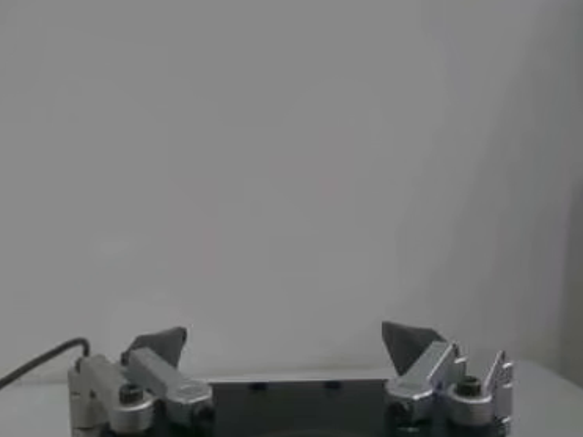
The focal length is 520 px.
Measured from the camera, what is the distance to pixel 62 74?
51.9cm

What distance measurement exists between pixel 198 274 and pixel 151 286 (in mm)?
51

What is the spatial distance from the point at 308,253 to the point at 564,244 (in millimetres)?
296

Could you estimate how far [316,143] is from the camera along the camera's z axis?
1.828 feet

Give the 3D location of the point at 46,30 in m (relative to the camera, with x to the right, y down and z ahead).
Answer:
(-0.249, -0.190, 0.515)

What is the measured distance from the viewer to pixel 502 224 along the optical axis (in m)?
0.589

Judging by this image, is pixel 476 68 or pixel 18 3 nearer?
pixel 18 3

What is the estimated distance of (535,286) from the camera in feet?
1.957

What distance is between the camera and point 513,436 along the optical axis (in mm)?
410

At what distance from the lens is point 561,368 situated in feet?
1.979

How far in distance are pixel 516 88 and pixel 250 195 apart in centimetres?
31.9

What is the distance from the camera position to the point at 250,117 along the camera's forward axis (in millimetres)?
546

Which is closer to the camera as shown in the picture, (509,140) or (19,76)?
(19,76)

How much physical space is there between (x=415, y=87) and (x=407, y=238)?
164mm

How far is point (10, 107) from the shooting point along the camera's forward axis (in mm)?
515

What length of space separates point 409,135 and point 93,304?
1.258ft

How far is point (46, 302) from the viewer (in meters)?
0.531

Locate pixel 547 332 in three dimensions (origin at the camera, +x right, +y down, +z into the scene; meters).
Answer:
(0.293, 0.131, 0.600)

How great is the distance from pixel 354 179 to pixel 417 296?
0.147 meters

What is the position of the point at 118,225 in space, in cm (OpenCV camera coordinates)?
(-18.1, 0.7, 53.5)

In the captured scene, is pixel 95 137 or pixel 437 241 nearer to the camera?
pixel 95 137
